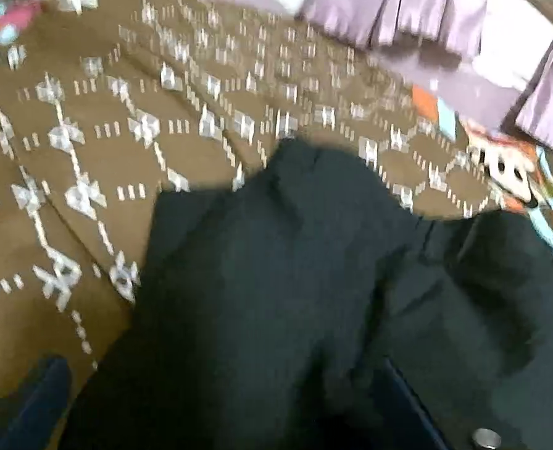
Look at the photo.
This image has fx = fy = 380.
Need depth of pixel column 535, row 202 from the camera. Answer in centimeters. 84.1 centimeters
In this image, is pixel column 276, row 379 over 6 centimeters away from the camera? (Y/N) Y
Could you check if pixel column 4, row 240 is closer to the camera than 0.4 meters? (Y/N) Y
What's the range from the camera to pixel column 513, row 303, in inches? 6.2 inches
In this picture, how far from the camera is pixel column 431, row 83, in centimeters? 105.0 centimeters
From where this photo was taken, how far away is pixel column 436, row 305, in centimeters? 15.6 centimeters
